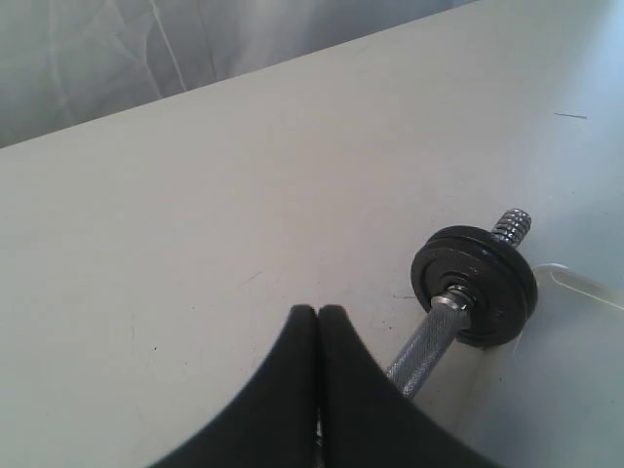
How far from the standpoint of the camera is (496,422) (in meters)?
0.34

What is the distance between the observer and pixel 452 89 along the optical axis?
62.6 cm

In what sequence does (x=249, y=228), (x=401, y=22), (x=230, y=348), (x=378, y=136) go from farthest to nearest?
(x=401, y=22)
(x=378, y=136)
(x=249, y=228)
(x=230, y=348)

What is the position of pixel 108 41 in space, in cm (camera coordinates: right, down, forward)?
(-24.3, -20.6, 58.4)

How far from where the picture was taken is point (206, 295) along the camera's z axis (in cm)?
42.9

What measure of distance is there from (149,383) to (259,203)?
0.20 meters

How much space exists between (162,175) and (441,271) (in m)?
0.34

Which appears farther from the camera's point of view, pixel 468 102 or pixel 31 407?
pixel 468 102

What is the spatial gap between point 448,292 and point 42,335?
1.106 ft

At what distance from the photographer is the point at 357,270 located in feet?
1.44

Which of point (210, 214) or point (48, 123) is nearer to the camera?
point (210, 214)

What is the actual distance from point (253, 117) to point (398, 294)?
0.31 m

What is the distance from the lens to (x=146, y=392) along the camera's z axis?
37.3cm

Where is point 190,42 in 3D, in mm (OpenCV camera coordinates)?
(-155, -221, 627)

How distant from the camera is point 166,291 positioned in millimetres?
436

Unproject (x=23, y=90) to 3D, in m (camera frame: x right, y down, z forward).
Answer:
(-0.344, -0.147, 0.583)

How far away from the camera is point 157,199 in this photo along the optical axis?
1.702 feet

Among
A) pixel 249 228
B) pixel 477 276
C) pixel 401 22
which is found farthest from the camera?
pixel 401 22

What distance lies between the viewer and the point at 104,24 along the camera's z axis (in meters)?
0.57

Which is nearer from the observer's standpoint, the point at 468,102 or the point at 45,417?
the point at 45,417

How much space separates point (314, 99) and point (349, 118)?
6.2 centimetres

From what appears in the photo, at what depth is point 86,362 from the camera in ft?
1.29

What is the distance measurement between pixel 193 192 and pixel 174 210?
0.098 ft
